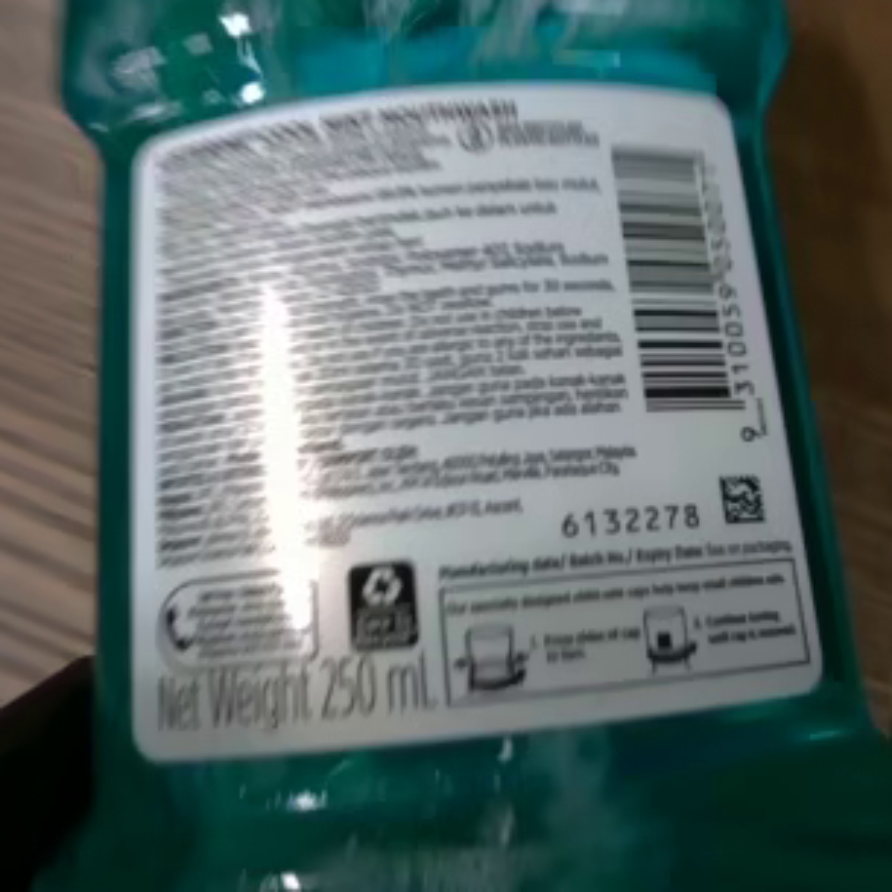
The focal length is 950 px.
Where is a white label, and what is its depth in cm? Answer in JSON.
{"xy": [466, 527], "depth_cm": 7.1}
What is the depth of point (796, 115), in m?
0.133
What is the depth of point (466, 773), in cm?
6.7
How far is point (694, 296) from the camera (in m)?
0.079
